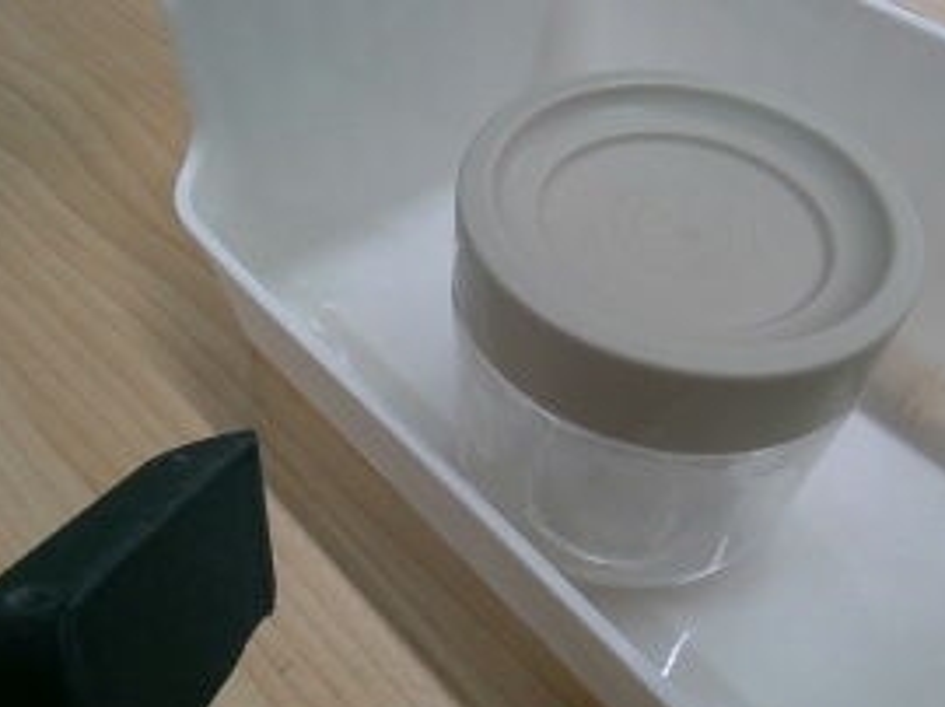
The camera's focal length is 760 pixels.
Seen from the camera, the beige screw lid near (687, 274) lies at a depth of 126 millimeters.
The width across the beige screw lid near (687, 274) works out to 70 millimeters.
